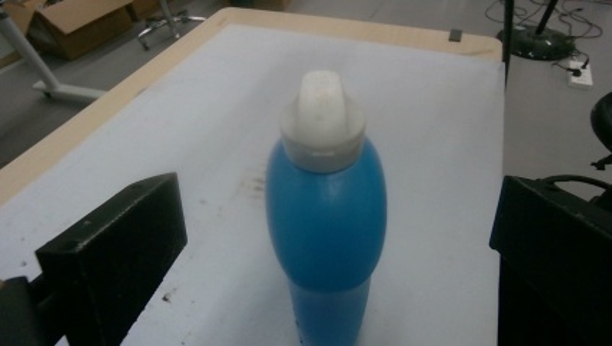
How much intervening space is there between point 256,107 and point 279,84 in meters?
0.062

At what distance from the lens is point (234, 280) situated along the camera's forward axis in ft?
0.904

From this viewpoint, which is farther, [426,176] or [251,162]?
[251,162]

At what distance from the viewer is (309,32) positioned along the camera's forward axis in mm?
598

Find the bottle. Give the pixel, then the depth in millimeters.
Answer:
(326, 216), 118 millimeters

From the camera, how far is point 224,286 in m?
0.272

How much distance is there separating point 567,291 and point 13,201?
48.4cm

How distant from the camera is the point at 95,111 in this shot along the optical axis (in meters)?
0.488

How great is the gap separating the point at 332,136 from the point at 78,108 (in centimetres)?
217.6

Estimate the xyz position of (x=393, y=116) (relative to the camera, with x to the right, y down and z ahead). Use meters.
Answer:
(0.114, -0.075, 0.410)

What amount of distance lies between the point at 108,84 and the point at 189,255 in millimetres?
2061

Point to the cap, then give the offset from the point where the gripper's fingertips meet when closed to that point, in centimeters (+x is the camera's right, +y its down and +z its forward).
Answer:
(322, 114), offset (-0.4, -2.8, -0.3)

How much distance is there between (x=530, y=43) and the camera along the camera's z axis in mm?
1626

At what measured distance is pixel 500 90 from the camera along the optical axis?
1.419ft

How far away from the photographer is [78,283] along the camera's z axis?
0.192ft

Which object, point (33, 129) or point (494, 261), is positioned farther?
point (33, 129)

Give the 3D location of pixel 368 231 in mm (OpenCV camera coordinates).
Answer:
(24, 22, 121)

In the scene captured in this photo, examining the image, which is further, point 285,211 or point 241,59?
point 241,59

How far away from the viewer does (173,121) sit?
432 millimetres
